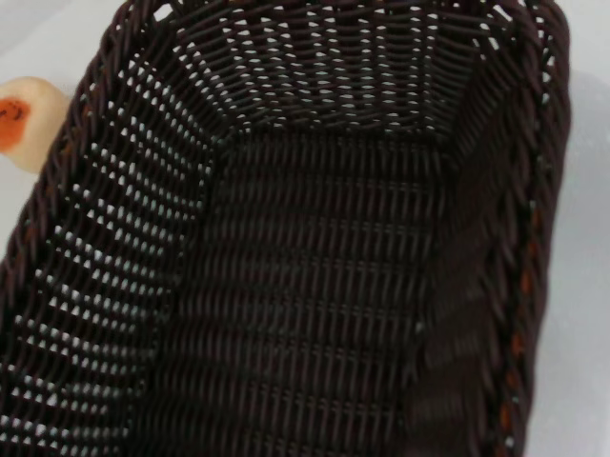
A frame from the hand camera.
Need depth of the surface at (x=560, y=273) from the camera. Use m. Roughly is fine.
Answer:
Around 0.29 metres.
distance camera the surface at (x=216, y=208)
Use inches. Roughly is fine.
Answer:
14 inches from the camera.
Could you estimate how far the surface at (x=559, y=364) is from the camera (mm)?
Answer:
I'd say 272 millimetres.
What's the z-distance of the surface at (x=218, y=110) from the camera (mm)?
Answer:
It's 341 millimetres away.
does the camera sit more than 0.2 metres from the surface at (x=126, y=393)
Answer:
Yes.
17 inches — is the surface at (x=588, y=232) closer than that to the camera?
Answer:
Yes.
